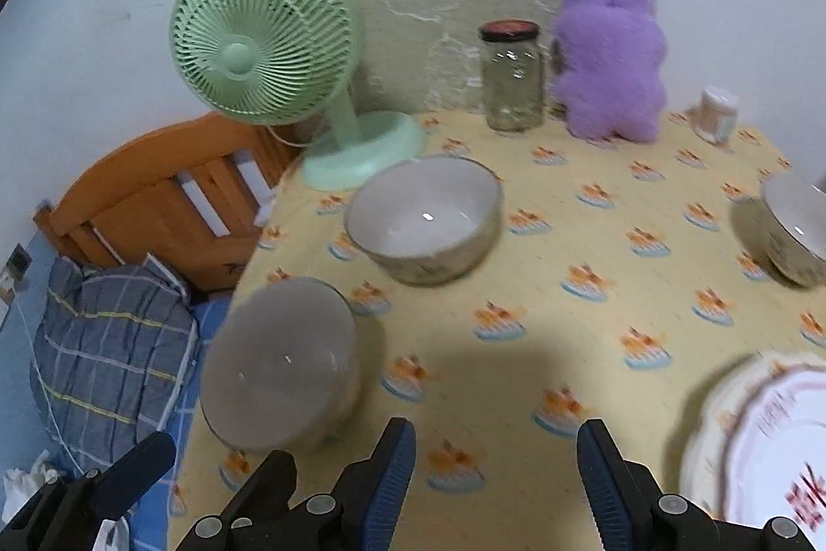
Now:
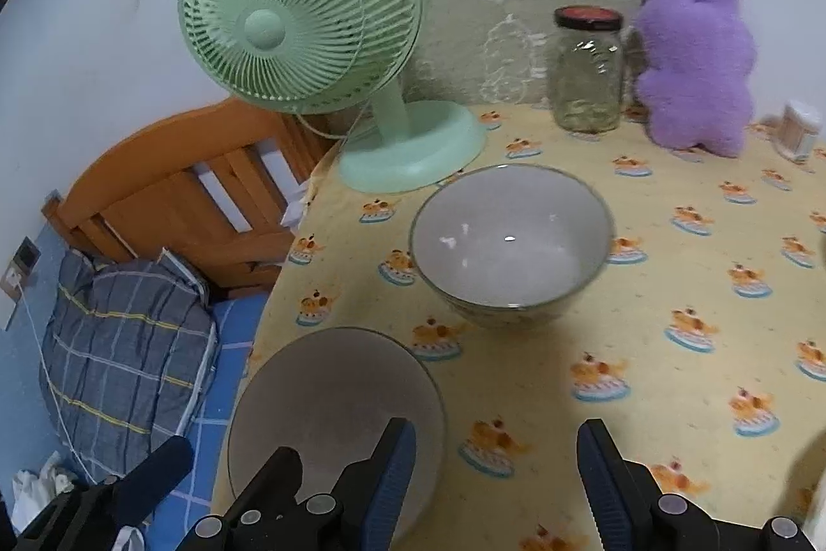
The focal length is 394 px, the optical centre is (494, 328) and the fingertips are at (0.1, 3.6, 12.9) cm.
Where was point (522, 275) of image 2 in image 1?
[440, 245]
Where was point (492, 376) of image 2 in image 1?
[412, 324]
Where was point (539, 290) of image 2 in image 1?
[453, 255]
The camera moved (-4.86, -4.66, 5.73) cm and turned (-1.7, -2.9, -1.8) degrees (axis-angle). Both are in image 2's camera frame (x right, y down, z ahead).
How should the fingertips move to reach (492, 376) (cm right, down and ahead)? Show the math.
Match in image 1: (412, 324)
Lens distortion: small
Without the rotation = (412, 324) rotated by (1.7, 2.9, 1.8) degrees = (433, 310)
Shift in y = 310 - 376 = -66 px
Pixels from centre = 310 - 328 = -18 px
Depth = (focal length × move down - pixels from centre × move ahead) / shift = (394 × (-4.66) - (-18) × 5.73) / (-66) = (-1836.04 - (-103.14)) / (-66) = -1732.9 / (-66) = 26.3 cm
Right of the camera = (x - centre x) × depth / focal length = (492 - 494) × 26.3 / 394 = -0.1 cm
Down from the camera = (y - centre y) × depth / focal length = (376 - 328) × 26.3 / 394 = 3.2 cm
Offset = (right, down, depth) - fingertips = (-0.1, 3.2, 26.3) - (0.1, 3.6, 12.9) = (-0.2, -0.4, 13.4) cm
If I closed now, would that point be between the fingertips? no
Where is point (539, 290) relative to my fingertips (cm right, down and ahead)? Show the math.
Match in image 1: (453, 255)
Lens distortion: small
Without the rotation = (453, 255) rotated by (1.7, 2.9, 1.8) degrees = (475, 242)
Shift in x = 475 - 539 = -64 px
Pixels from centre = 475 - 494 = -19 px
Depth = (focal length × move right - pixels from centre × move ahead) / shift = (394 × (-4.86) - (-19) × 5.73) / (-64) = (-1914.84 - (-108.87)) / (-64) = -1805.97 / (-64) = 28.2 cm
Right of the camera = (x - centre x) × depth / focal length = (539 - 494) × 28.2 / 394 = 3.2 cm
Down from the camera = (y - centre y) × depth / focal length = (290 - 328) × 28.2 / 394 = -2.7 cm
Offset = (right, down, depth) - fingertips = (3.2, -2.7, 28.2) - (0.1, 3.6, 12.9) = (3.1, -6.3, 15.3) cm
If I closed now, would that point be between the fingertips? no
